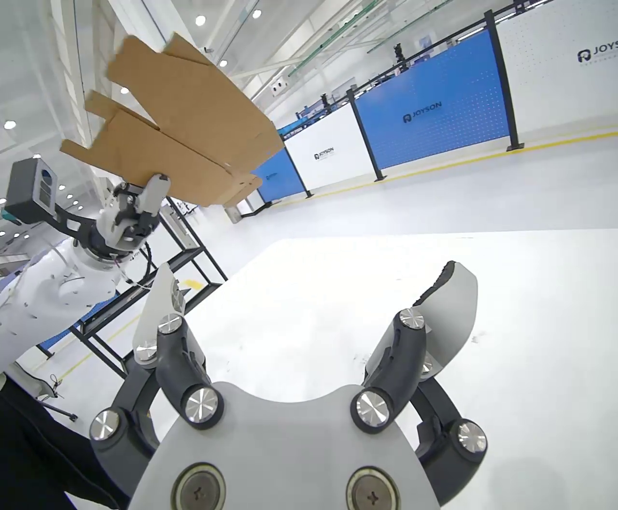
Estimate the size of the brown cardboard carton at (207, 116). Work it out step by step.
Real span ≈ 17.0 cm
Edges: (127, 37), (257, 166)
Span in pixels = √((257 − 127)² + (166 − 37)²) = 183 px
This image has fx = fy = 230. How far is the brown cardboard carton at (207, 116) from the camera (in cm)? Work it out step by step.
Distance from the camera = focal length × real span ÷ span in pixels = 230 × 17.0 ÷ 183 = 21.4 cm
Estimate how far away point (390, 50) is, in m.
3.606
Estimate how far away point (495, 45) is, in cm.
176.2
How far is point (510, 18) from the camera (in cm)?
161.0
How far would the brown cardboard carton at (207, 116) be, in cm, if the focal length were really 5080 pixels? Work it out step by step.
Distance from the camera = focal length × real span ÷ span in pixels = 5080 × 17.0 ÷ 183 = 471.9 cm
